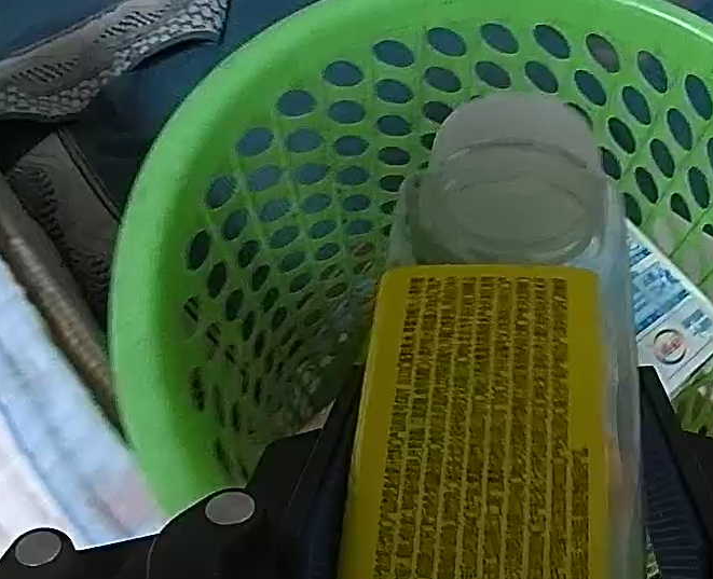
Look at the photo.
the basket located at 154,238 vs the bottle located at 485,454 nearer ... the bottle
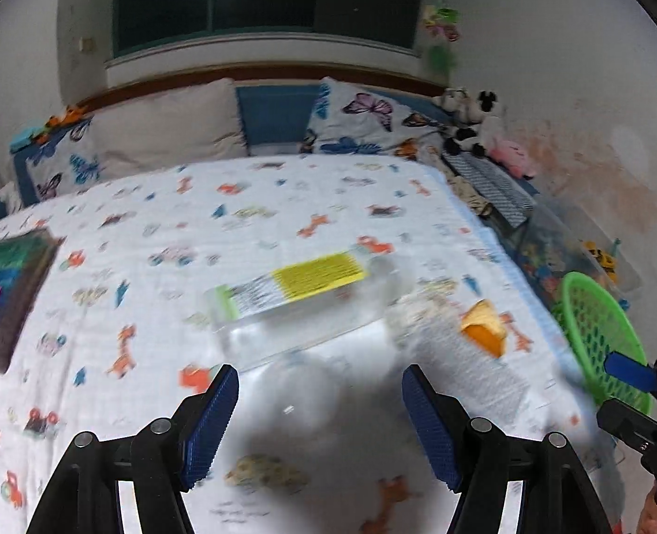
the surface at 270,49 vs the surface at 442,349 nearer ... the surface at 442,349
